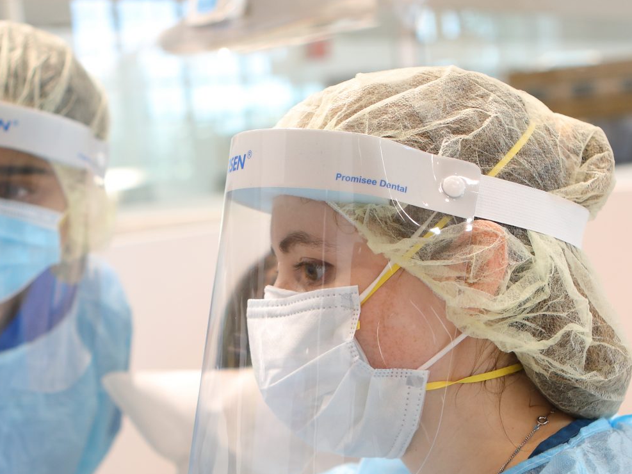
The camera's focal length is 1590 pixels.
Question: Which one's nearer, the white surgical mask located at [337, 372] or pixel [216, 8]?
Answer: The white surgical mask located at [337, 372]

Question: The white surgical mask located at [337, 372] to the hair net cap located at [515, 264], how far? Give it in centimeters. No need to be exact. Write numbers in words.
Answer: Thirteen centimetres

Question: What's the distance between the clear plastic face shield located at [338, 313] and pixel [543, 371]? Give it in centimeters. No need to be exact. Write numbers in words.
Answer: Thirteen centimetres

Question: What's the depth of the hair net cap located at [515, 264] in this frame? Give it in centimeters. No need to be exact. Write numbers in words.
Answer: Ninety-five centimetres

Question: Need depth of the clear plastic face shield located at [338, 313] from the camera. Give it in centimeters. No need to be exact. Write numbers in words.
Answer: Ninety-seven centimetres

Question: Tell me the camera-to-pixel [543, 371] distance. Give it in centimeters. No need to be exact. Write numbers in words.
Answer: Ninety-seven centimetres

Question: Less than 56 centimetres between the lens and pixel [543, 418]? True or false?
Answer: False

